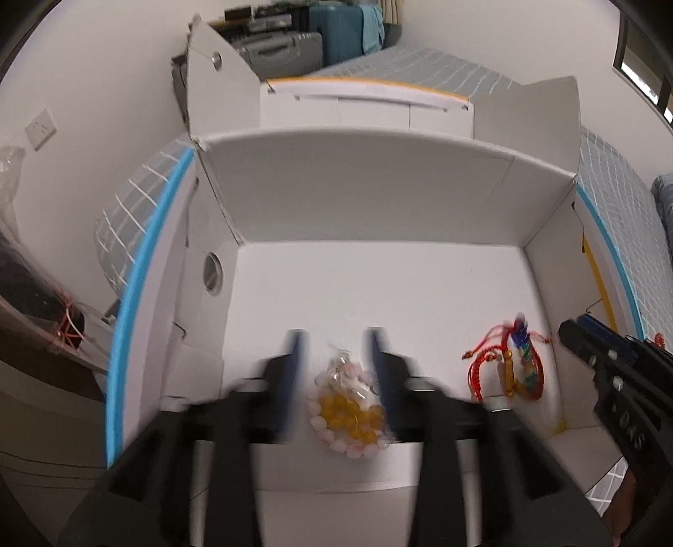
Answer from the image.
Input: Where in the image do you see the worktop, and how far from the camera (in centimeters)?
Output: can't see any worktop
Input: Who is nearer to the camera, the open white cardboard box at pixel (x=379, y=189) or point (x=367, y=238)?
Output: open white cardboard box at pixel (x=379, y=189)
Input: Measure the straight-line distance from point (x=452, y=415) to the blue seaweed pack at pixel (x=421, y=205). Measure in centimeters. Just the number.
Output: blue seaweed pack not found
